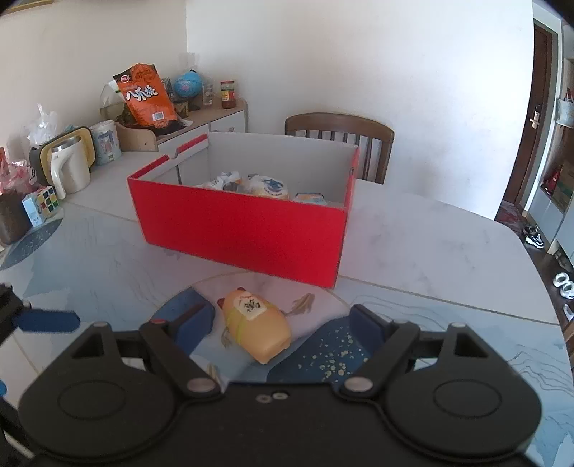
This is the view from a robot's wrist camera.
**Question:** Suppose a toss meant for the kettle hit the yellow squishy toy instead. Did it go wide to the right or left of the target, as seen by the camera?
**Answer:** right

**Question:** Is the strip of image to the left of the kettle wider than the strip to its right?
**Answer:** no

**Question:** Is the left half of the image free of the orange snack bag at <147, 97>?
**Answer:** no

